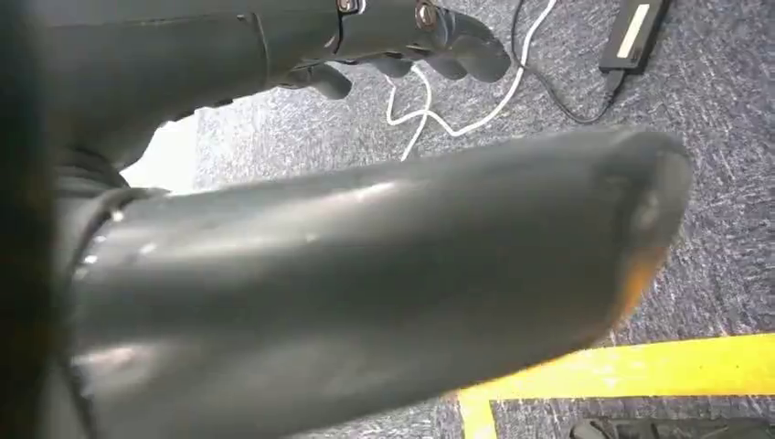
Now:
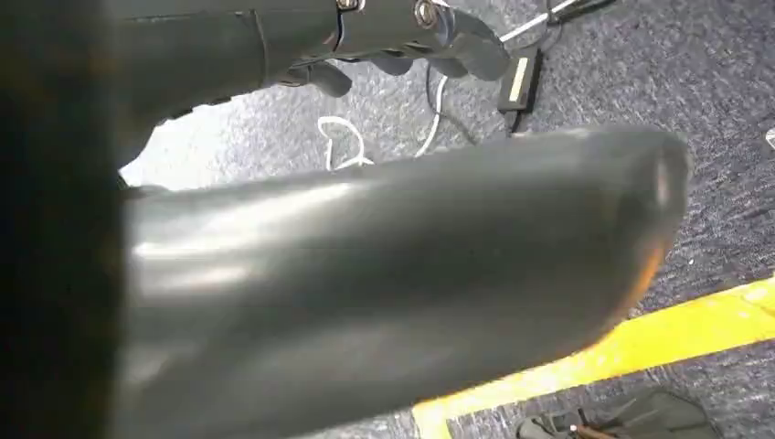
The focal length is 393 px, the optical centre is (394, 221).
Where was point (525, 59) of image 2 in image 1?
[645, 6]
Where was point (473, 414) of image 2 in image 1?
[522, 401]
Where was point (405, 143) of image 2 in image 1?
[478, 97]
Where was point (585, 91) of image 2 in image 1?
[722, 51]
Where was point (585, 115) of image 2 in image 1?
[716, 83]
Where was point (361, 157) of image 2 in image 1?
[426, 110]
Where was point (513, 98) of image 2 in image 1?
[622, 54]
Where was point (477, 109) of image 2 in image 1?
[571, 65]
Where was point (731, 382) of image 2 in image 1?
out of view
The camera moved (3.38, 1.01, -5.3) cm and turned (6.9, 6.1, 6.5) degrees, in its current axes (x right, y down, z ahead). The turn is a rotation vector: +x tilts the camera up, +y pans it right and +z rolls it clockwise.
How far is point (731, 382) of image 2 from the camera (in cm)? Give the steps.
Match in image 1: out of view, so can't triangulate
Depth by eye ≈ 40.7 cm
